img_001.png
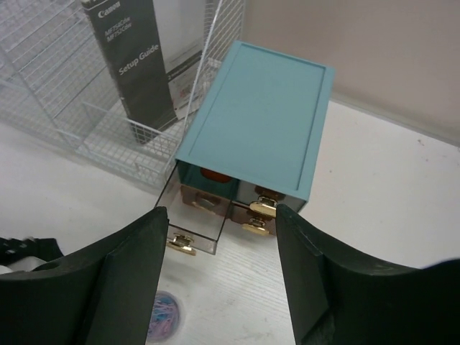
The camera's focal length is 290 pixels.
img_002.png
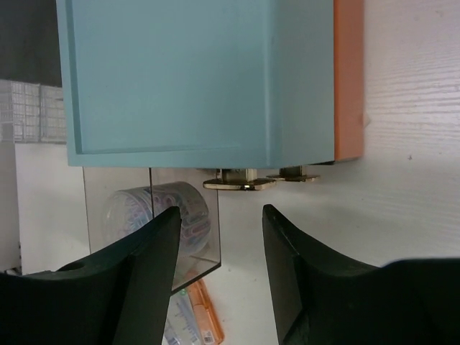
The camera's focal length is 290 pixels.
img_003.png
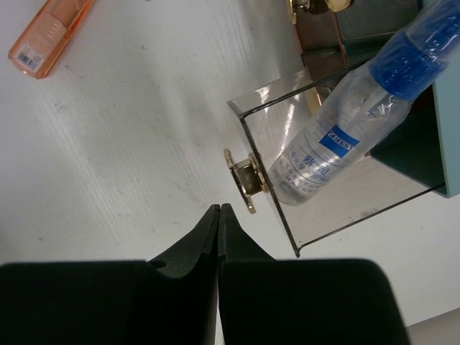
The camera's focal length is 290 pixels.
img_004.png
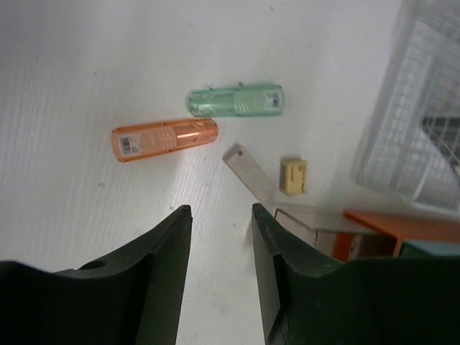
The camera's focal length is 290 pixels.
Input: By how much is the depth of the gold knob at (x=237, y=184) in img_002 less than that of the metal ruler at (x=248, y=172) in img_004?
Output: 0.108 m
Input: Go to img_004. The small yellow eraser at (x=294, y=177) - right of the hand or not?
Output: Yes
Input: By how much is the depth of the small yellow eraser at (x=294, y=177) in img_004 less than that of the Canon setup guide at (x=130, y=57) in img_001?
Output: 0.102 m
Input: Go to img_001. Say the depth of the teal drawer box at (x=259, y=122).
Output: 0.368 m
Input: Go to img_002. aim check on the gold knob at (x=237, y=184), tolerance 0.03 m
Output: Yes
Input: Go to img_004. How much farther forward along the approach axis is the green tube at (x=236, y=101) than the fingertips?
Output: 0.118 m
